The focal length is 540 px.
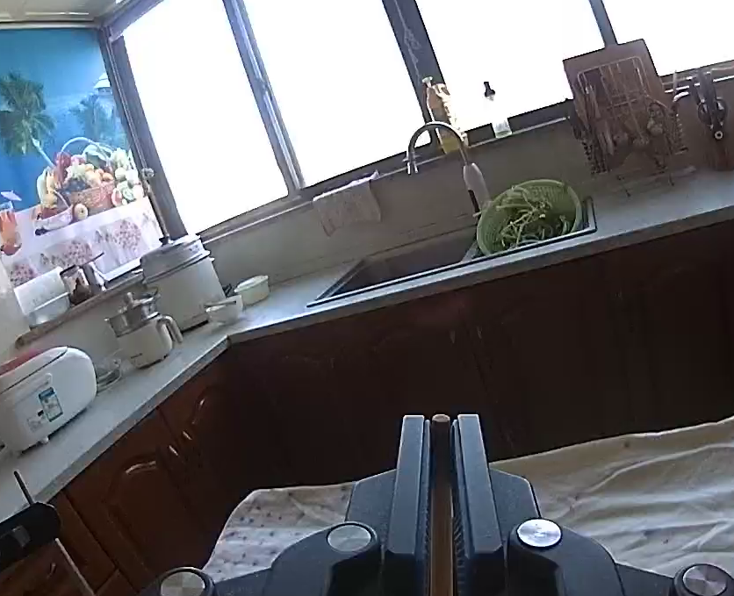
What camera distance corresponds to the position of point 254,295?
1.86 meters

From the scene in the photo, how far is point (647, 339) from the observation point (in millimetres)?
1158

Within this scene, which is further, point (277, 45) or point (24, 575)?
point (277, 45)

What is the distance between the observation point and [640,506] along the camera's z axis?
44.1cm

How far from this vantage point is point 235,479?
147.4cm

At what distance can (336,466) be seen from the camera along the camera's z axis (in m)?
1.64

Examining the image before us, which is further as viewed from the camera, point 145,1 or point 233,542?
point 145,1

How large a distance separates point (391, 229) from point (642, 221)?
0.94 metres

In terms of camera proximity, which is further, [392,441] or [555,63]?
[555,63]

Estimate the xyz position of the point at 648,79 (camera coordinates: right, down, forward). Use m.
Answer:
(0.780, -0.624, 1.289)

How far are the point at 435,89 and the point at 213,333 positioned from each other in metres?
1.07

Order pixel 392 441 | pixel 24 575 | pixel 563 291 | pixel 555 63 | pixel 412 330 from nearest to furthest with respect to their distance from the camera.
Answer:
1. pixel 24 575
2. pixel 563 291
3. pixel 412 330
4. pixel 392 441
5. pixel 555 63

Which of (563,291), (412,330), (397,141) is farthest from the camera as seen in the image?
(397,141)

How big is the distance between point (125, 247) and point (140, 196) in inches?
11.03

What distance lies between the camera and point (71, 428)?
1.26 m

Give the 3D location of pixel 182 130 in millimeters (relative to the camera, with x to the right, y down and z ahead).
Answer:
(-860, -754, 2294)

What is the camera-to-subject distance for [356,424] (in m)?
1.55

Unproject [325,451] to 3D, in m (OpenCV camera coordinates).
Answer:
(-0.136, 0.475, 1.634)

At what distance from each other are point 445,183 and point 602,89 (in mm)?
609

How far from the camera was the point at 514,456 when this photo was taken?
1.41 meters

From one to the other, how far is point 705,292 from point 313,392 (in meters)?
1.09

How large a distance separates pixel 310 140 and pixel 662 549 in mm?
1992

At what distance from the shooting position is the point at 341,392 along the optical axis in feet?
5.01
